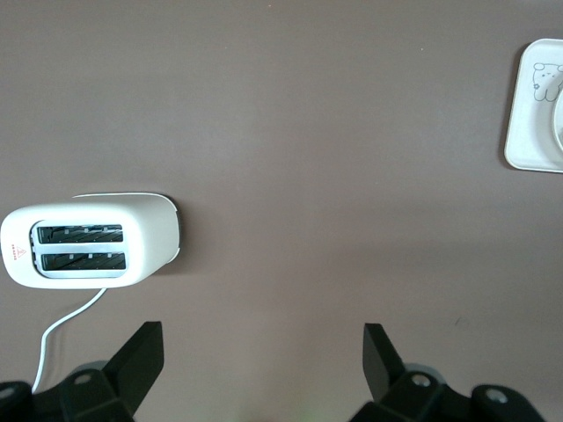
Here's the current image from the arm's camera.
The distance from the camera to pixel <210, 129> is 24.4 inches.
In this image, the depth of pixel <54, 62> is roughly 24.1 inches.
Judging by eye, pixel <38, 331> is 27.0 inches from the camera.
Between pixel <69, 301> and pixel <142, 381>, the one that comes first in depth is pixel <142, 381>.
Looking through the camera, pixel <415, 372> is about 4.3 inches away.
